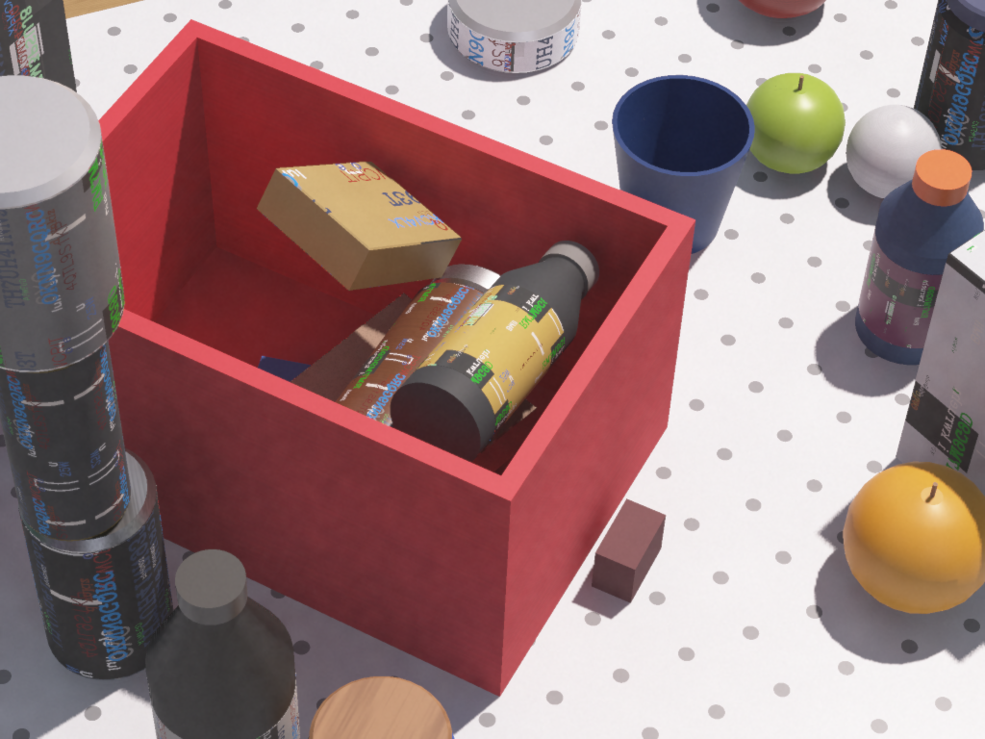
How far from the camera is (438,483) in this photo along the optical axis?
3.622 feet

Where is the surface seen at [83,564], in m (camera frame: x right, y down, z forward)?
(-0.195, 0.093, 1.131)

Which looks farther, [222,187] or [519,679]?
[222,187]

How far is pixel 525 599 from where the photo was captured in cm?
118.5

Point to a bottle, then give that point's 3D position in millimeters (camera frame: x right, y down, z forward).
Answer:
(914,255), at (229, -62, 1294)

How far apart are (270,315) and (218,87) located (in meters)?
0.145

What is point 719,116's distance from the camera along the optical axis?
4.584 ft

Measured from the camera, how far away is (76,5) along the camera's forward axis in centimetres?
258.6

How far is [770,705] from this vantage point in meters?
1.217

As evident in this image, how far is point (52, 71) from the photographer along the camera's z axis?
138.0 cm

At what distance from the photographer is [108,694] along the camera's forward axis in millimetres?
1211

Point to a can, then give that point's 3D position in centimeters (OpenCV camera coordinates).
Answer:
(66, 447), at (-19.0, 3.5, 106.3)

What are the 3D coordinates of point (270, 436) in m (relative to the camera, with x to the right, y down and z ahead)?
(-0.107, 0.032, 1.147)

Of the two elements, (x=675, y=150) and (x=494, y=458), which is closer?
(x=494, y=458)

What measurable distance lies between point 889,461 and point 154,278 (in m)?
0.424

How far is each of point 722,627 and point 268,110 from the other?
1.210 feet

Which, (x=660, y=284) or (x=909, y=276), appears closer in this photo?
(x=660, y=284)

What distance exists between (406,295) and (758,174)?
0.883 feet

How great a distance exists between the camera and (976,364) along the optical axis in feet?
3.991
